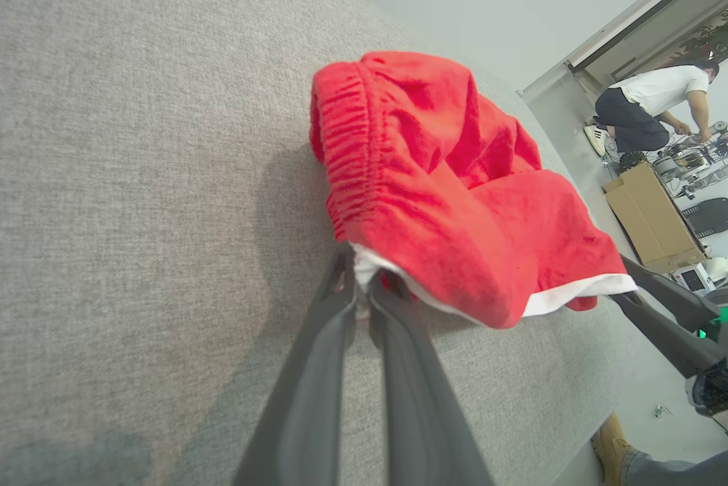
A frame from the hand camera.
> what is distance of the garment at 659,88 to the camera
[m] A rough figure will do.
Roughly 2.30 m
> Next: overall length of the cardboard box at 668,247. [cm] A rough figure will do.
Roughly 65 cm
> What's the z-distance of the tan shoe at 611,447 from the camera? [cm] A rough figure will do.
Roughly 79 cm
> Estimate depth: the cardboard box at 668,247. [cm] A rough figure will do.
Roughly 184 cm
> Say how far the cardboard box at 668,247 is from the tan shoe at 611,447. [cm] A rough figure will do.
Roughly 164 cm
